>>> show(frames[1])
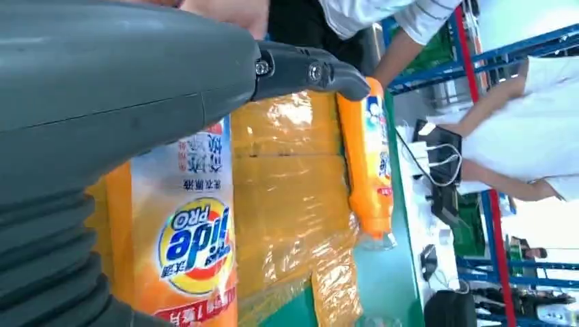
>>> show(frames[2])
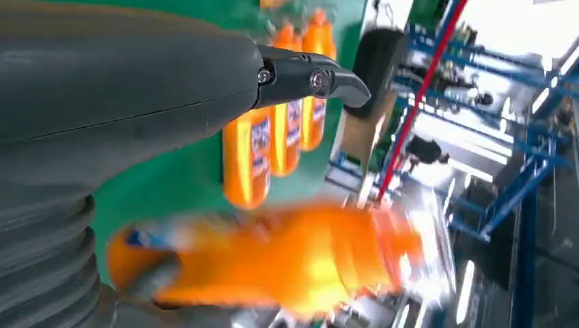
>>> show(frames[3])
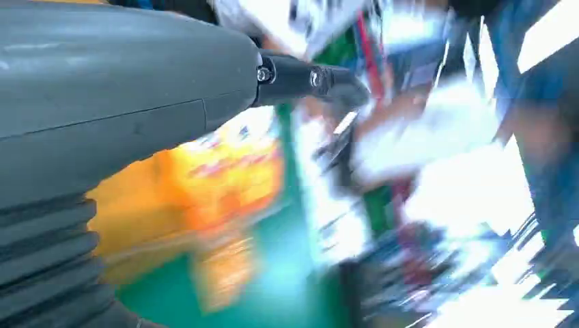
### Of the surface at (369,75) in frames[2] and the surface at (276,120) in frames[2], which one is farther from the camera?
It would be the surface at (369,75) in frames[2].

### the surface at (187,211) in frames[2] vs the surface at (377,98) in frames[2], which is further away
The surface at (377,98) in frames[2] is the farther one.

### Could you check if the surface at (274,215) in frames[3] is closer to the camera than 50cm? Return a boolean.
false

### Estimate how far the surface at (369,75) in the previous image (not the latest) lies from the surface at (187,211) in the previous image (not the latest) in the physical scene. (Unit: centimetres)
About 80.3cm.

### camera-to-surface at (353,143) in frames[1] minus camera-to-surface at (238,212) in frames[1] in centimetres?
Roughly 16.7cm farther from the camera.

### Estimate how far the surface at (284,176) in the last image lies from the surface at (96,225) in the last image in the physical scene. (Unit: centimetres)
Roughly 47.1cm in a straight line.

